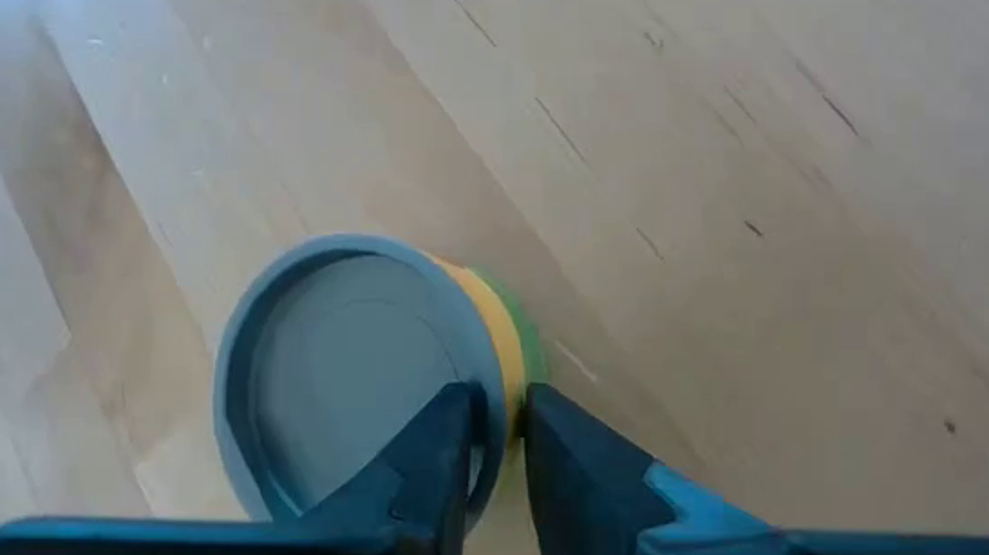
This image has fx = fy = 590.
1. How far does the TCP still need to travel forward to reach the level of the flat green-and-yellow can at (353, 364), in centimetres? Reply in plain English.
The along-axis distance from the fingertips to the flat green-and-yellow can at (353, 364) works out to 0.8 centimetres.
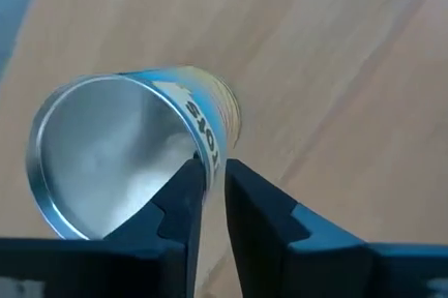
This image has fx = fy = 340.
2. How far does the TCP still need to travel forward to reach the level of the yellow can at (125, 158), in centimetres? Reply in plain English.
The along-axis distance from the fingertips to the yellow can at (125, 158) works out to 2.0 centimetres.
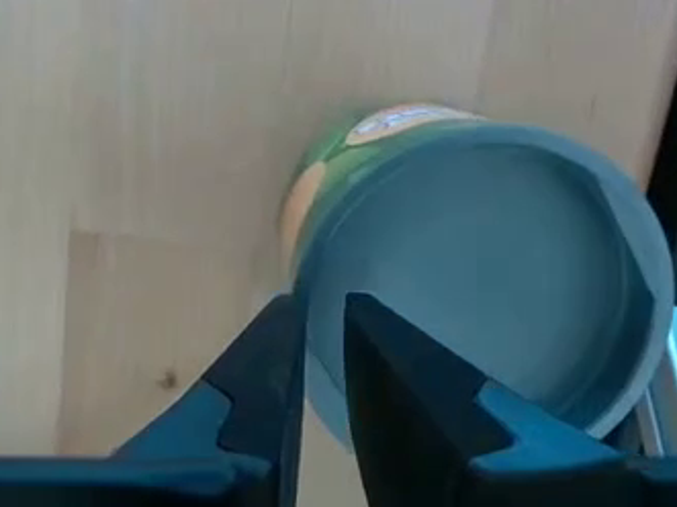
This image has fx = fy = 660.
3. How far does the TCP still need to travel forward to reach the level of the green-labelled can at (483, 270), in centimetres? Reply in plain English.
The along-axis distance from the fingertips to the green-labelled can at (483, 270) works out to 1.2 centimetres.
